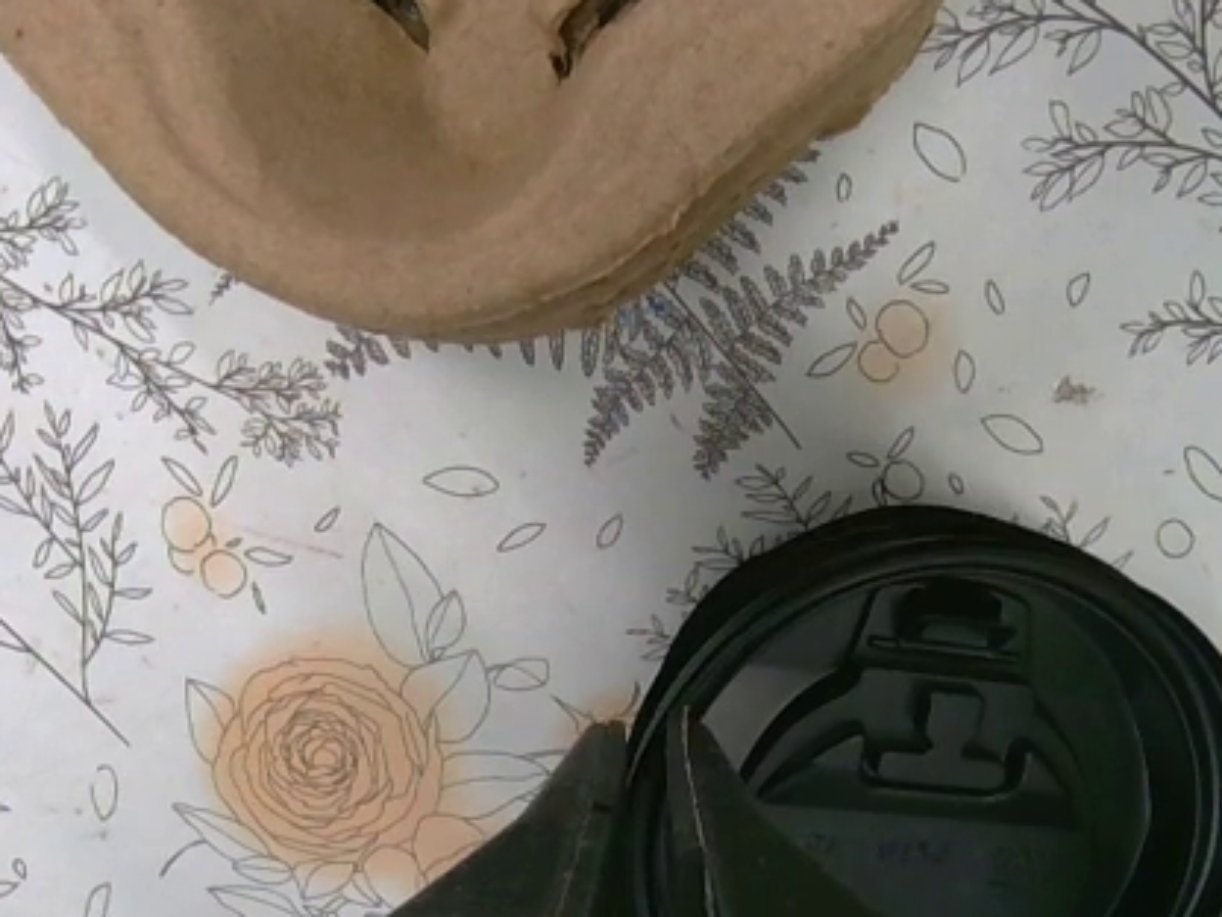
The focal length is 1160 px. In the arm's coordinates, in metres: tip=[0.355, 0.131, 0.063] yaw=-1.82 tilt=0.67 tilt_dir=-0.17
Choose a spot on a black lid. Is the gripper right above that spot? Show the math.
Black lid: pixel (970, 718)
Where the gripper would land: (656, 702)
Error right in the image ~ 0.047 m
Error up in the image ~ -0.003 m
Image right, in the arm's axes = (cos(yaw), sin(yaw)) = (cos(-1.82), sin(-1.82)) = (-0.247, -0.969)
Image up, in the arm's axes = (-sin(yaw), cos(yaw)) = (0.969, -0.247)
Move = error right * image right + error up * image up = 0.047 * (-0.247, -0.969) + (-0.003) * (0.969, -0.247) = (-0.015, -0.045) m
Goal = tip + move = (0.355, 0.131) + (-0.015, -0.045) = (0.340, 0.086) m
Length of the move = sqrt((-0.015)**2 + (-0.045)**2) = 0.047 m
Lined up (within 0.02 m)? 0.047 >= 0.02, so no
